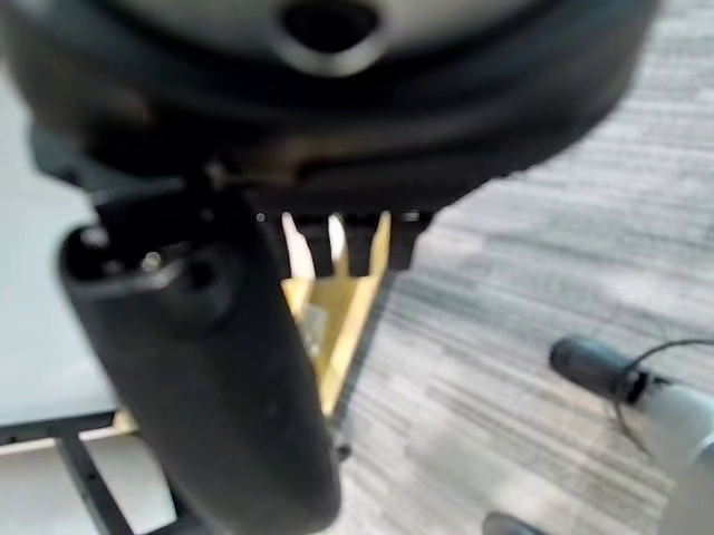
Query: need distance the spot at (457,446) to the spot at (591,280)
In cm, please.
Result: 34.9
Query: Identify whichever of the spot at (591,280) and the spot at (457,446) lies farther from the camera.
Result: spot at (457,446)
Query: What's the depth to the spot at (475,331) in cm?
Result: 58.9
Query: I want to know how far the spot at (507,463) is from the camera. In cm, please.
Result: 54.2
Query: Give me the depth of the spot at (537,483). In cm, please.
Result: 51.6
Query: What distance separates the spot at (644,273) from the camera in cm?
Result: 46.8
